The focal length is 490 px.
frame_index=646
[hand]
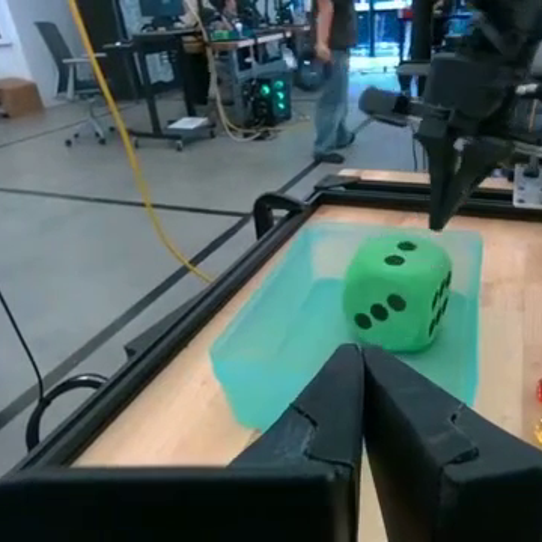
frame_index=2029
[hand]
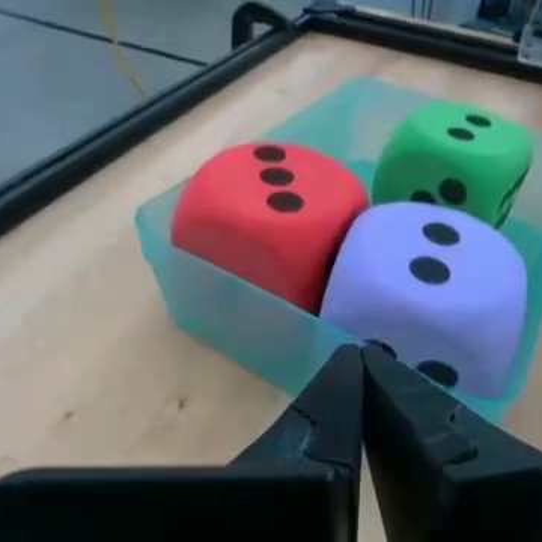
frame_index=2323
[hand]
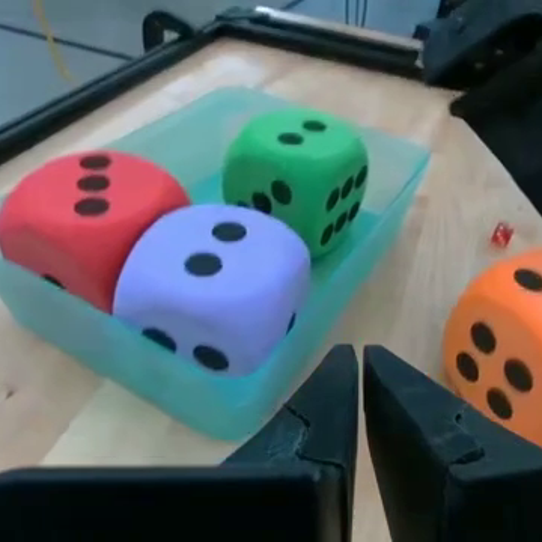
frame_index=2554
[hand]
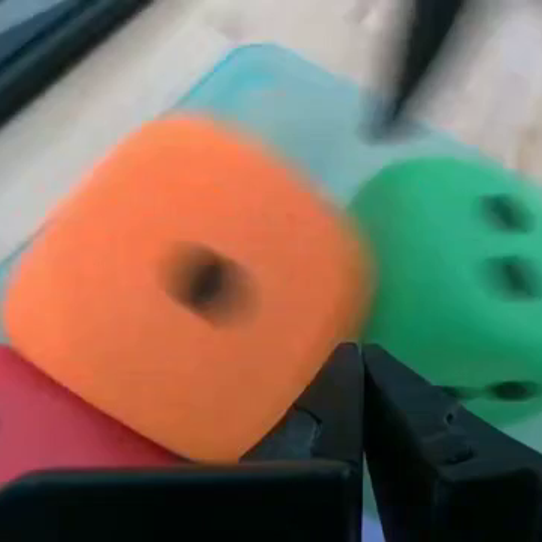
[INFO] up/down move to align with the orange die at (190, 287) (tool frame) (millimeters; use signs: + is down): -9
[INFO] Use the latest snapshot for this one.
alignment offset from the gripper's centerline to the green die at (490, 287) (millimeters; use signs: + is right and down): (41, -4)
